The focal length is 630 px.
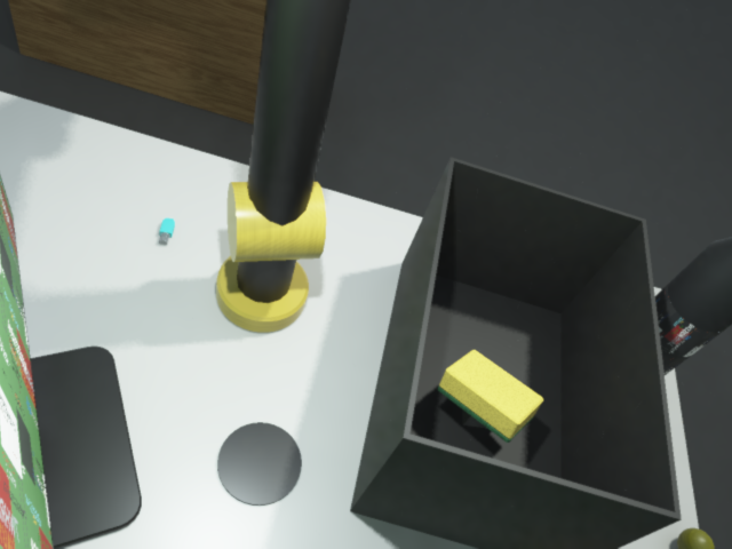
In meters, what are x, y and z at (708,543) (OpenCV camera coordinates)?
(0.408, 0.321, 0.760)

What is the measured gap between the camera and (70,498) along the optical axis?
0.65 meters

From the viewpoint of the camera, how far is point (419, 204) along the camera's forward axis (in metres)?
2.00

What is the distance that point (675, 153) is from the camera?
2.50 metres

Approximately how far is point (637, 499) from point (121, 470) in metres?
0.54

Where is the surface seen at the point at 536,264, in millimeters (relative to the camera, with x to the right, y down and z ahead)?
(242, -14, 898)

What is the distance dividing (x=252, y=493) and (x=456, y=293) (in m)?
0.42

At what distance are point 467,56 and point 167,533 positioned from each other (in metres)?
2.31

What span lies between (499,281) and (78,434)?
59.4cm

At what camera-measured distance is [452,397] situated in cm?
76.5

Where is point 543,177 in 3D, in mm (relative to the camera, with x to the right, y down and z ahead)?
(622, -338, 2225)

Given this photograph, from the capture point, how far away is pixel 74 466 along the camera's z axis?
672 millimetres

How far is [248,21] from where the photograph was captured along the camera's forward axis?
175.6 cm

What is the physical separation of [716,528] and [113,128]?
1630 mm

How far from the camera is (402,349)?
70.6cm

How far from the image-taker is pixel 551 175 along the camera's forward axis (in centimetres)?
224.3

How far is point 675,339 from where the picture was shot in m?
0.83
